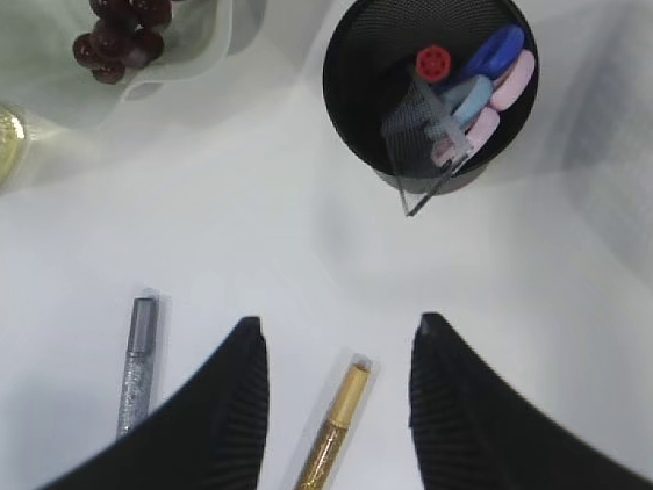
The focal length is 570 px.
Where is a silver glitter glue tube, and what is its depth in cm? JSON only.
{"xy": [142, 340], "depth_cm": 33.2}
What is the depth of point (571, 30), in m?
0.311
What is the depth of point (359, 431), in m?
0.319
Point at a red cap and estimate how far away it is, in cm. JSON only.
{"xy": [433, 59], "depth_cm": 19.8}
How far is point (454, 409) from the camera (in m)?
0.085
